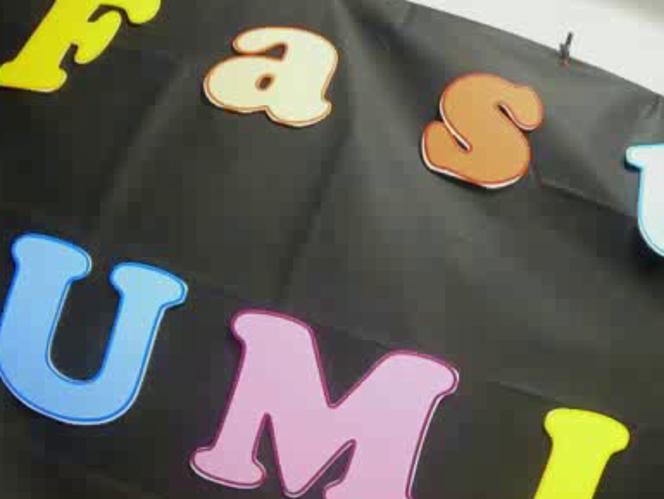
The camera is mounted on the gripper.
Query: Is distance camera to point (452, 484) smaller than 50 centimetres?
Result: No.
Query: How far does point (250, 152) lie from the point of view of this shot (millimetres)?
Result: 949 millimetres.
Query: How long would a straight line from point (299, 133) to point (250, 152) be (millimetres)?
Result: 91 millimetres.
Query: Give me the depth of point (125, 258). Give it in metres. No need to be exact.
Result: 0.88 metres.
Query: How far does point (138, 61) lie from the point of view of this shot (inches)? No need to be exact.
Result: 39 inches.
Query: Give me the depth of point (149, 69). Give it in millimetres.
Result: 997 millimetres.
